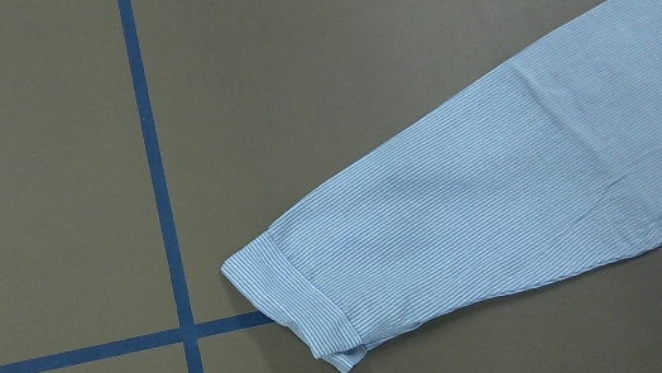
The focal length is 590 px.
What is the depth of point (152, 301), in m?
0.408
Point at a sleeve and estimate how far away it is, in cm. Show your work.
Location: (529, 183)
Edge pixels: (438, 108), (539, 285)
Apparent span = √((539 - 438)² + (285 - 108)²) = 204 px
True span ≈ 15.3 cm
Depth = focal length × true span / apparent span = 590 × 15.3 / 204 = 44.2 cm
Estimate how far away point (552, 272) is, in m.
0.429
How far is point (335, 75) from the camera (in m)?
0.458
